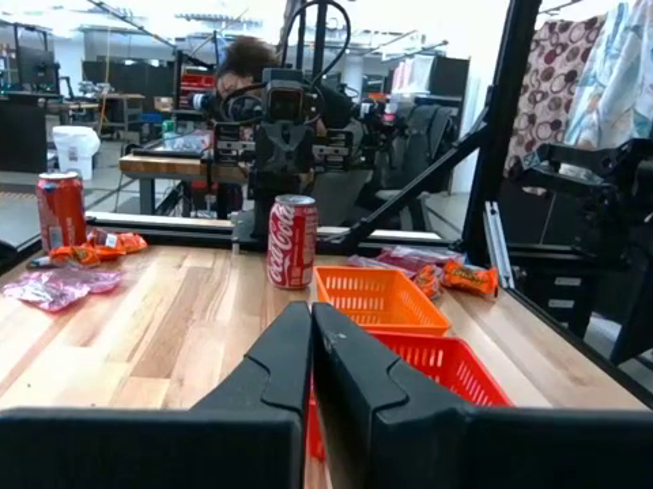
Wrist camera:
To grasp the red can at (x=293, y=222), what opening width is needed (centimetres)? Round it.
6 cm or so.

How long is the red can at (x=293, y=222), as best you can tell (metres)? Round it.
0.13 m, roughly.

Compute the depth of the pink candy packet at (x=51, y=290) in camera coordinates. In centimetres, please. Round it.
The depth is 56 cm.

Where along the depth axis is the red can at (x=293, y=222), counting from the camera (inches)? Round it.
Roughly 23 in from the viewpoint.

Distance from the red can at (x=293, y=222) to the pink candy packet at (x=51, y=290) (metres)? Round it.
My estimate is 0.32 m.

